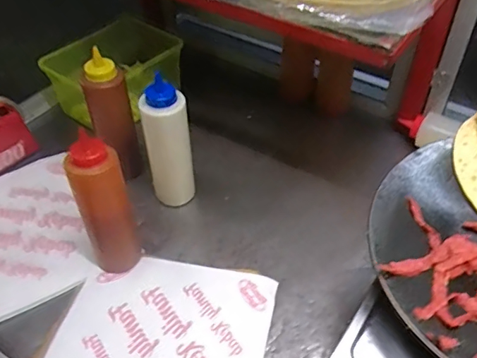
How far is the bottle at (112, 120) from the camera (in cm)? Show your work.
Endpoints: (94, 45), (127, 179)
Real size: about 20.0 cm
Size in the image = sqrt((127 - 94)^2 + (179 - 45)^2) = 138 px
Focal length: about 490 px
Depth = focal length * real size / size in the image = 490 * 20.0 / 138 = 71.0 cm
